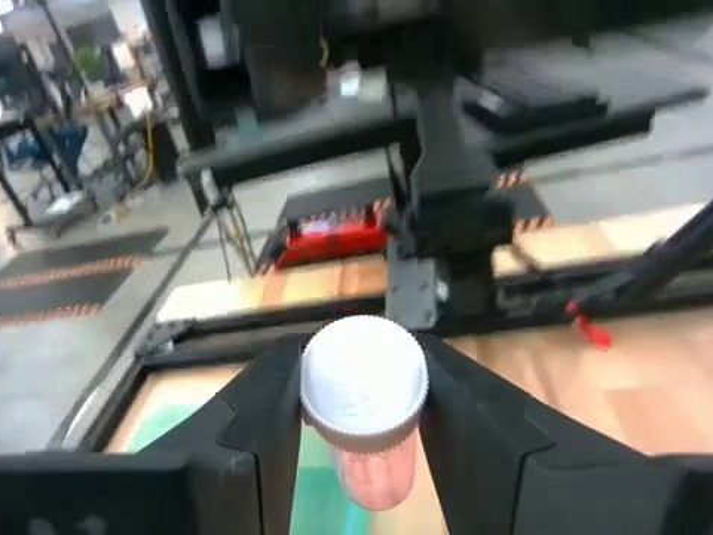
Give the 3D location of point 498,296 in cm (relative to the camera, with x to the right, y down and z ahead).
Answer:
(13.8, 2.9, 48.7)

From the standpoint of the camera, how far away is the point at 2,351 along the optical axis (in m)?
2.31

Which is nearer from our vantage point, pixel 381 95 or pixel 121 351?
pixel 381 95

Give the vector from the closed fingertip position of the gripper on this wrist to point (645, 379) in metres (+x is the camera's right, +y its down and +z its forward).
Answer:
(0.222, 0.067, 0.280)

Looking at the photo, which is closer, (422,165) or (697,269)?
(422,165)

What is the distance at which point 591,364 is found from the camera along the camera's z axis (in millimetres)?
414

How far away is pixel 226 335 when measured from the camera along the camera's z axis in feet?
1.82

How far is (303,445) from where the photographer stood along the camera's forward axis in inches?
15.45

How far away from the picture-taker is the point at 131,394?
49.5 centimetres

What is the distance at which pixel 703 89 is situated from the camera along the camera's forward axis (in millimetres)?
724

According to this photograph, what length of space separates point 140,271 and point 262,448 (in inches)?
117.75

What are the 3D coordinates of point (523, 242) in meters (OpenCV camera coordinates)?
(0.195, -0.029, 0.585)

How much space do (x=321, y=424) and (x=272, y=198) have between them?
3.31 meters

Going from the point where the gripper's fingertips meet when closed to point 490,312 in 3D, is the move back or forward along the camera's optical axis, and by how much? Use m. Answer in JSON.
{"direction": "forward", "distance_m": 0.362}

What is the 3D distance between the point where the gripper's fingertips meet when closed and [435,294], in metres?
0.39

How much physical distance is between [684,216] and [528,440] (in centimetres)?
60.9

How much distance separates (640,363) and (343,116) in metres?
0.52

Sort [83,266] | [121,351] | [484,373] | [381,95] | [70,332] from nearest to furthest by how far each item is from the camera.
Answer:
[484,373] < [381,95] < [121,351] < [70,332] < [83,266]

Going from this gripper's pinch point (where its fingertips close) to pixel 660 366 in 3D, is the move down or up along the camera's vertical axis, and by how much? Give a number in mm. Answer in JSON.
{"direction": "down", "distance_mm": 58}

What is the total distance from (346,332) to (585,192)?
268.9 cm

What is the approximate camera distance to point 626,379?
0.39m

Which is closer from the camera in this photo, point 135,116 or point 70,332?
point 70,332

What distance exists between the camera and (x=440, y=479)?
0.293 ft

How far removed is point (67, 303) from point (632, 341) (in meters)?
2.88

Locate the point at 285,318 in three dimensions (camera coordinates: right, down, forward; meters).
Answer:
(-0.081, 0.058, 0.543)

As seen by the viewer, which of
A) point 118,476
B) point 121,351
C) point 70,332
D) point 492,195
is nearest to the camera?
point 118,476

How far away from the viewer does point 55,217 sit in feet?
11.78
